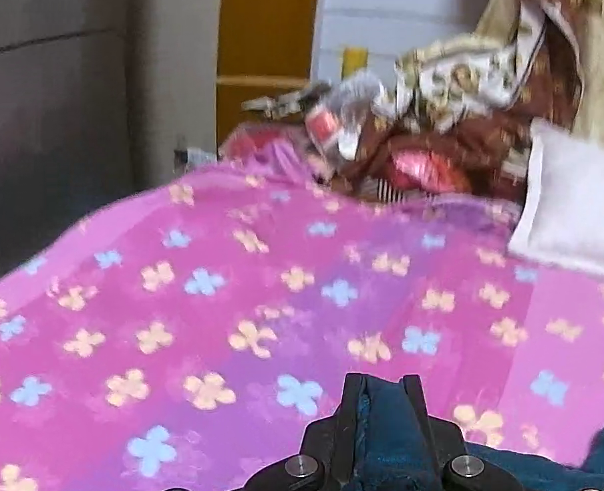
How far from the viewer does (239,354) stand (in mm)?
349

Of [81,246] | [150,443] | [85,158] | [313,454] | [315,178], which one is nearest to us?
[313,454]

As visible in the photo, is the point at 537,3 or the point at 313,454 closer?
the point at 313,454

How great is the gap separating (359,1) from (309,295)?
2.948ft

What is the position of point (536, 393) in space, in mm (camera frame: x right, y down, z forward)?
(199, 126, 295)

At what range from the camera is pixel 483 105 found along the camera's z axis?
2.412 feet

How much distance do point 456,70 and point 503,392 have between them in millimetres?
694

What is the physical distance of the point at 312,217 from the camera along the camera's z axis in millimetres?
606

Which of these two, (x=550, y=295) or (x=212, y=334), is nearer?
(x=212, y=334)

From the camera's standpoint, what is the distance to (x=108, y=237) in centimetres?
50.8

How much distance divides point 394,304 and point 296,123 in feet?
1.858

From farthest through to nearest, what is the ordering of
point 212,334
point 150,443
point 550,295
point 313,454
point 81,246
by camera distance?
point 81,246, point 550,295, point 212,334, point 150,443, point 313,454

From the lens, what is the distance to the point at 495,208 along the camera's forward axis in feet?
2.140

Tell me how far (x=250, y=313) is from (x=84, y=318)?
0.599 feet

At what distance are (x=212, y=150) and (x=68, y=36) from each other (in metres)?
0.657

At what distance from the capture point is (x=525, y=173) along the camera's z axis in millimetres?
677

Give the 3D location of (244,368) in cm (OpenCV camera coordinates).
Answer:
(-5.0, 10.1, 33.4)

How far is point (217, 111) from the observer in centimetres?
128.4

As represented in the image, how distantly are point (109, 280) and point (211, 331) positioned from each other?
0.522ft

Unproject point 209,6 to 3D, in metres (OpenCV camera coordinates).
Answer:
(-0.334, -0.781, 1.168)

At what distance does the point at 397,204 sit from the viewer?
689mm

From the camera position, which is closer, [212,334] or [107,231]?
[212,334]

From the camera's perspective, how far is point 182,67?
4.323ft
